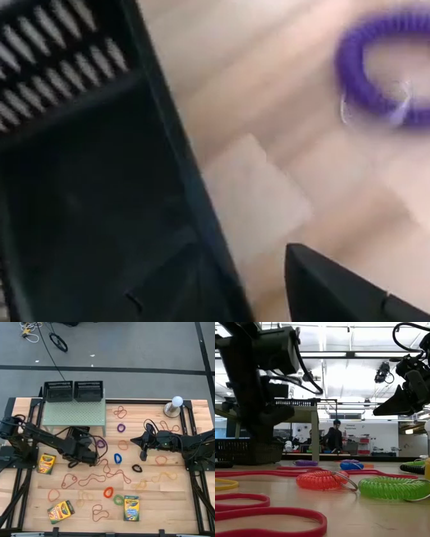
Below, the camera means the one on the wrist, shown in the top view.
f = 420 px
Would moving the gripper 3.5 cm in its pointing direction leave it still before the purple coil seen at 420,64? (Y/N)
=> Y
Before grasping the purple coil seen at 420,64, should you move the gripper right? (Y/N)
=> Y
